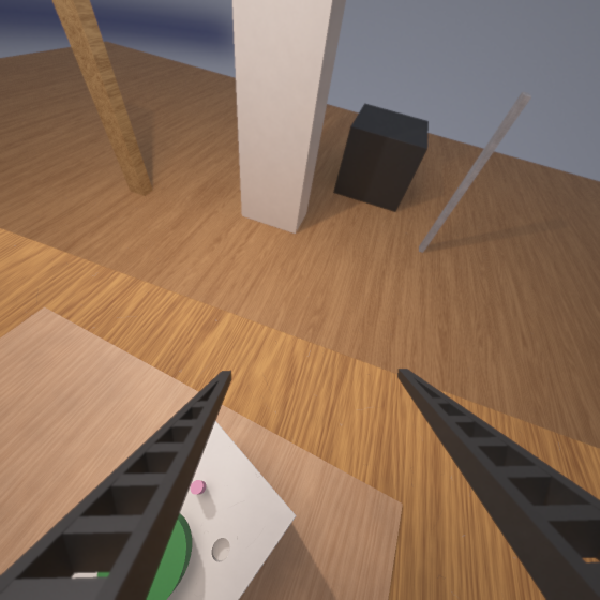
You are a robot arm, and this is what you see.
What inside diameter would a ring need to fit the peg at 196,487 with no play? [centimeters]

0.7

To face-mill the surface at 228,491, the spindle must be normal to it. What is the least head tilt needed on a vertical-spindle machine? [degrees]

0

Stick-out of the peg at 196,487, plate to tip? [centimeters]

1.3

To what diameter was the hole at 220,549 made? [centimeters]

1.0

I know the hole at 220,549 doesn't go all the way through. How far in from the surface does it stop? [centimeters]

0.5

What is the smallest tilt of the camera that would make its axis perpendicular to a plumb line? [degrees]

52

